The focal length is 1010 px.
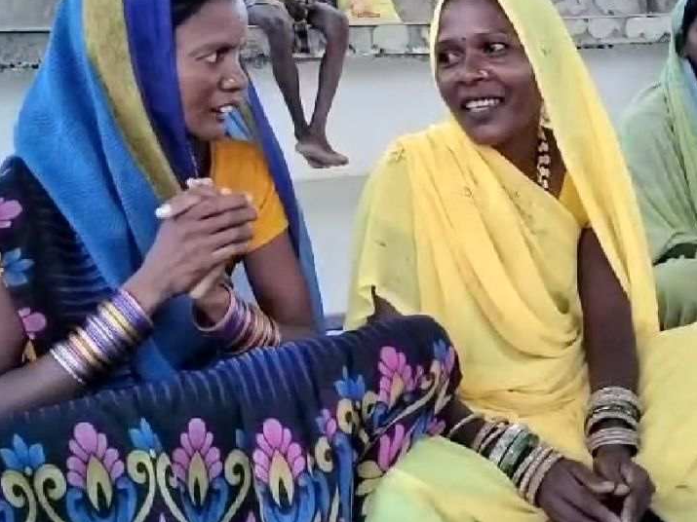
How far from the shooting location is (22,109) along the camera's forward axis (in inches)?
56.3

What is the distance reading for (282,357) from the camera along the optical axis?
1.29 meters

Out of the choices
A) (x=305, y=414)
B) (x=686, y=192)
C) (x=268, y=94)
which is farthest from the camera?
(x=268, y=94)

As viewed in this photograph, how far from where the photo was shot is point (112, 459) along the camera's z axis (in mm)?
1212

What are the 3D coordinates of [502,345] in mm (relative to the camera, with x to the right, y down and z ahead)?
(251, 137, 1648)

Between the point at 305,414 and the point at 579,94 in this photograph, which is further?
the point at 579,94

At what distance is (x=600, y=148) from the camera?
169cm

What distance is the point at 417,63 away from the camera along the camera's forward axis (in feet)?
19.7

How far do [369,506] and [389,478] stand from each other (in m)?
0.04

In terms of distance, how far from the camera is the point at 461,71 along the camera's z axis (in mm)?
1663

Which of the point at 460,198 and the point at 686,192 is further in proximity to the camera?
the point at 686,192

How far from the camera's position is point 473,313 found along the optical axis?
164 centimetres

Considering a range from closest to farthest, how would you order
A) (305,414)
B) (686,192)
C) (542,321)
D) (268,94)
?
1. (305,414)
2. (542,321)
3. (686,192)
4. (268,94)

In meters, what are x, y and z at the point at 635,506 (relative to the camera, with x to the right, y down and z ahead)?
(0.40, 0.34, 1.40)

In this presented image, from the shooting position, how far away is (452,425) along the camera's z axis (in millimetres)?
1480

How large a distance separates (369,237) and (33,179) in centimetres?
54

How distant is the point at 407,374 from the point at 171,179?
44cm

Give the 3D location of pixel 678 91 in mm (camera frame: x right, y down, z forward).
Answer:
(917, -472, 2795)

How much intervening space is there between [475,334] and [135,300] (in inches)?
22.7

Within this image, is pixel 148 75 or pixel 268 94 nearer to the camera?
pixel 148 75

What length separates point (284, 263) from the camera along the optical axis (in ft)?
5.28

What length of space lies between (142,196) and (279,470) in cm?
43

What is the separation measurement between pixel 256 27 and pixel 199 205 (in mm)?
3869
